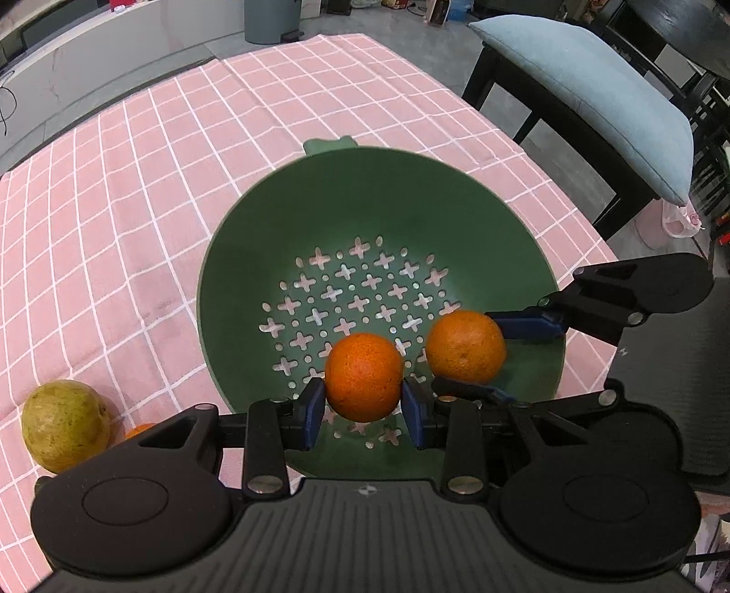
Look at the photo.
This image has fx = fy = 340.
**Question:** How far from the camera would you say the spot at pixel 492,286 is?
A. 22 cm
B. 43 cm
**Answer:** A

**Question:** is the spot at pixel 352,36 closer than 20 cm to the camera
A. No
B. Yes
**Answer:** A

**Question:** Is the spot at pixel 547,295 farther from the camera than the spot at pixel 273,291, or is it the other way around?
A. the spot at pixel 547,295
B. the spot at pixel 273,291
**Answer:** B

**Question:** What is the depth value of the spot at pixel 163,201?
A. 10 cm
B. 24 cm
C. 37 cm
D. 15 cm
**Answer:** B

**Question:** Can you tell how far the spot at pixel 397,210 is from the camera?
A. 7 cm
B. 12 cm
C. 23 cm
**Answer:** C

**Question:** Tell me how far into the scene the spot at pixel 81,222 sits, measured from the camera.
A. 22 cm
B. 41 cm
**Answer:** A

**Question:** Next, the distance between the spot at pixel 492,286 and the spot at pixel 397,210.
A. 14 cm
B. 8 cm
**Answer:** B

**Question:** Give the 3D distance separating the spot at pixel 547,295 and the spot at pixel 273,291.
A. 35 cm
B. 8 cm
C. 17 cm
**Answer:** C

